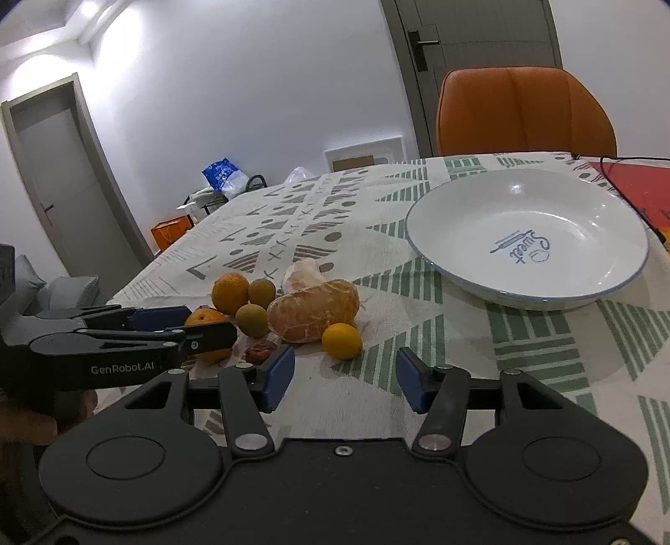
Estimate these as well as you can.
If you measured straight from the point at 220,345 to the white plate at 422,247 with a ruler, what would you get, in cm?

About 15.7 cm.

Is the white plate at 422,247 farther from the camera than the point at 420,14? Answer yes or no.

No.

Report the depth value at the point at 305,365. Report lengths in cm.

About 20.4 cm.

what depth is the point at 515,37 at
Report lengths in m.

About 1.039 m.

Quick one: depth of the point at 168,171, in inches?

About 81.2 in.

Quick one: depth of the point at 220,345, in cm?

About 19.0 cm.

